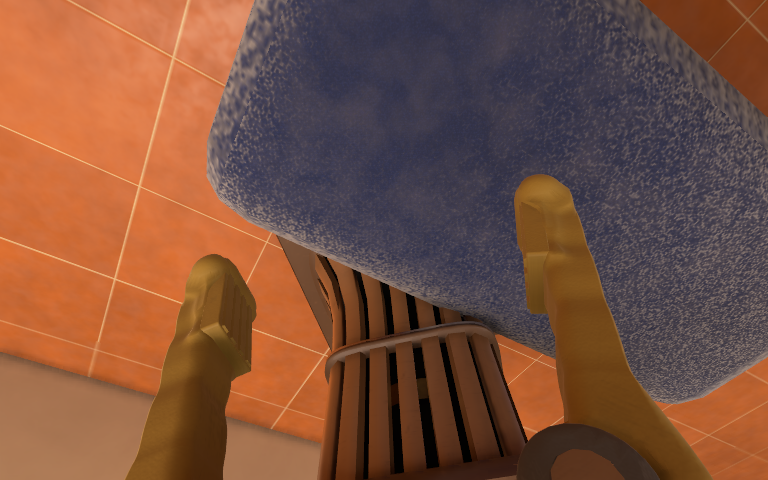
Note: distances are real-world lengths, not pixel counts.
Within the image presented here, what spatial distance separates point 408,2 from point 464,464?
16.87 inches

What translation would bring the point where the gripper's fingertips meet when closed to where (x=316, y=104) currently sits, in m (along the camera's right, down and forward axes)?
(-0.063, -0.137, 0.225)

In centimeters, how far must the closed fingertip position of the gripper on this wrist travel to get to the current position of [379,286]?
47.9

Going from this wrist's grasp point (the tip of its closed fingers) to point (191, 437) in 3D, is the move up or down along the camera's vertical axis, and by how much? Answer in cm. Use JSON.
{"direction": "down", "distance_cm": 3.9}

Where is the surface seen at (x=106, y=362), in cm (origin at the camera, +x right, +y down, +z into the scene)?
(-84.6, 37.3, 111.3)

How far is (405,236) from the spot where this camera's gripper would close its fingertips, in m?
0.309

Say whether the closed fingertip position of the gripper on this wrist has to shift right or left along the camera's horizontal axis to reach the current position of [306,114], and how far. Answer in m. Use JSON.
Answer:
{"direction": "left", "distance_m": 0.074}

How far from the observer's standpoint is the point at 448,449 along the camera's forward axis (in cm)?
37.6

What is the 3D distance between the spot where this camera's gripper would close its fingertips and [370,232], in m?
0.304

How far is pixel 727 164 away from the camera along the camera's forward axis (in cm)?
40.9

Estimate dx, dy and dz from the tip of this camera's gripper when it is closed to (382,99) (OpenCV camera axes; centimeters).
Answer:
(0.2, -14.1, 22.4)

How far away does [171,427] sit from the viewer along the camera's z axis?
3.04 inches

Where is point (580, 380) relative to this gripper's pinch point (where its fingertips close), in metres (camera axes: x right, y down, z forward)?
(0.037, 0.021, -0.073)

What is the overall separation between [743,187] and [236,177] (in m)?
0.580

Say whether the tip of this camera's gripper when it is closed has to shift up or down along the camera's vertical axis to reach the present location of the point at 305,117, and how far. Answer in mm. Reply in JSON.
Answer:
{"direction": "up", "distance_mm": 126}

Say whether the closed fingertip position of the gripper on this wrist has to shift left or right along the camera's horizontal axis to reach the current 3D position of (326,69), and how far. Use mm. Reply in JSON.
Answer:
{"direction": "left", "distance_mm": 51}

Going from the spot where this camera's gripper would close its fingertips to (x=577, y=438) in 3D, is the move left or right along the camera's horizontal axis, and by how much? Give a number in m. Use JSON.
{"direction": "right", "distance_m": 0.031}

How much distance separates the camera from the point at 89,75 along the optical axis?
2.302 ft

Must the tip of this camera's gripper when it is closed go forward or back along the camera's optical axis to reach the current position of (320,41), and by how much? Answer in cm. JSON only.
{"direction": "forward", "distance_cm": 19.8}

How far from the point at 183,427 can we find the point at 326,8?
0.345 metres
